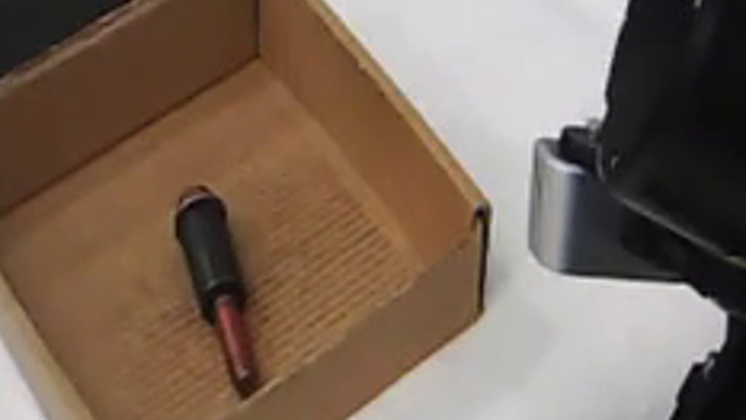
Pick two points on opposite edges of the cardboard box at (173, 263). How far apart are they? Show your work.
True size ≈ 14.4 cm
Endpoints: (17, 358), (417, 116)
Apparent size = sqrt((417 - 17)^2 + (358 - 116)^2) = 468 px
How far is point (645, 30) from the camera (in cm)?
25.5
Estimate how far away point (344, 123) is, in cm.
53.4
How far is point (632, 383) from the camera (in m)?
0.478
